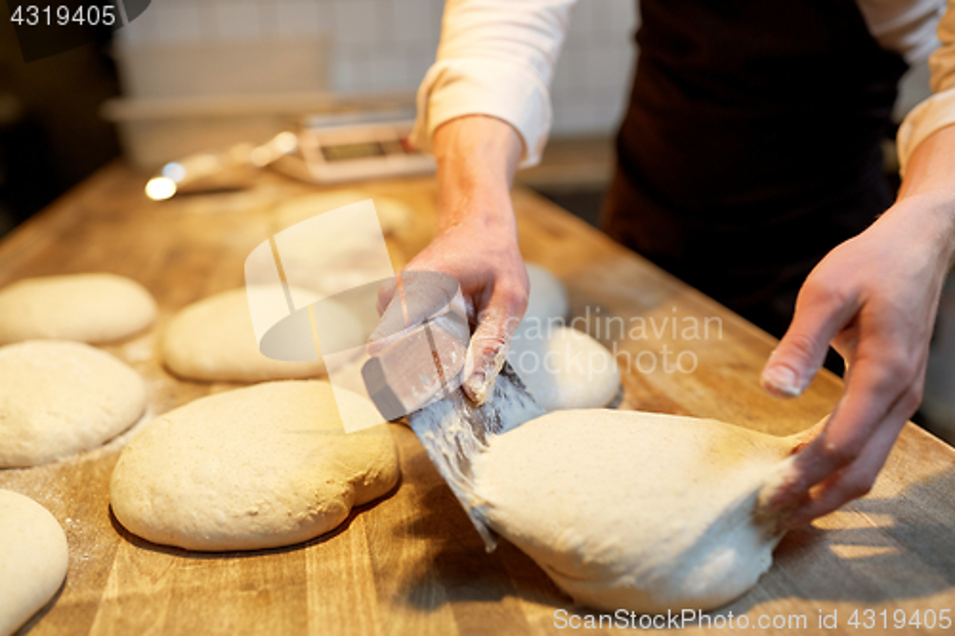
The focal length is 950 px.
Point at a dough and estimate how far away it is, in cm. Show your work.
Position in the image: (635, 507)
Endpoints: (478, 484), (780, 537)
Size in the image = sqrt((780 - 478)^2 + (537 - 484)^2) = 307 px
Actual size ≈ 18.4 cm
Depth = focal length * actual size / size in the image = 950 * 18.4 / 307 = 56.9 cm
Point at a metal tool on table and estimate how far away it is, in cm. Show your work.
Position in the image: (438, 381)
Endpoints: (400, 275), (495, 545)
Size in the image = sqrt((495 - 400)^2 + (545 - 275)^2) = 286 px
Actual size ≈ 18.4 cm
Depth = focal length * actual size / size in the image = 950 * 18.4 / 286 = 61.1 cm
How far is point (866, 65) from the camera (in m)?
0.877
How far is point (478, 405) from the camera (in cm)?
63.6
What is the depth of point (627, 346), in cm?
89.3
